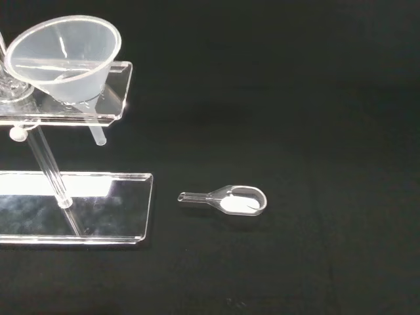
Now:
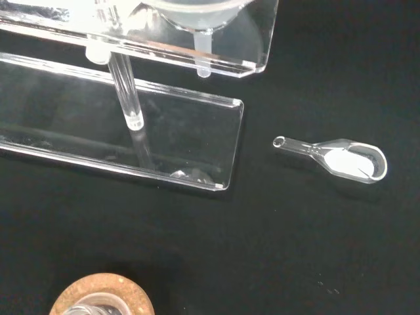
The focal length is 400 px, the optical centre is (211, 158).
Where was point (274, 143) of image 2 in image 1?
[178, 198]
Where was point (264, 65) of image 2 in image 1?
[123, 115]
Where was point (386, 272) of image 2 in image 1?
[280, 280]
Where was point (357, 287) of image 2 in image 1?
[259, 297]
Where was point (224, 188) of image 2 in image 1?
[141, 238]
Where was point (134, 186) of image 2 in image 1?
[66, 250]
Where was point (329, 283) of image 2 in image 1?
[235, 298]
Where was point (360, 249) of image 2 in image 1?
[257, 266]
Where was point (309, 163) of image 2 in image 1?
[209, 211]
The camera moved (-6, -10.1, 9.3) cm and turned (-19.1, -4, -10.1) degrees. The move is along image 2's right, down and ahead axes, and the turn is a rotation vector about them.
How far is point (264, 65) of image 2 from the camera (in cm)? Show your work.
Same point in image 1: (123, 115)
Lens distortion: small
With the camera's turn undone = (123, 115) rotated by (19.1, 4, 10.1) degrees = (167, -43)
Shift in y = -43 - 65 = -108 px
Pixels from centre = -43 - 158 = -201 px
Depth = (focal length * move down - pixels from centre * move ahead) / shift = (400 * (-10.1) - (-201) * 9.3) / (-108) = (-4040 - (-1869.3)) / (-108) = -2170.7 / (-108) = 20.1 cm
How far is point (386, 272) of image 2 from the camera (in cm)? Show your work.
Same point in image 1: (280, 280)
Lens distortion: small
With the camera's turn undone = (280, 280) rotated by (19.1, 4, 10.1) degrees = (295, 156)
Shift in y = 156 - 272 = -116 px
Pixels from centre = 156 - 158 = -2 px
Depth = (focal length * move down - pixels from centre * move ahead) / shift = (400 * (-10.1) - (-2) * 9.3) / (-116) = (-4040 - (-18.6)) / (-116) = -4021.4 / (-116) = 34.7 cm
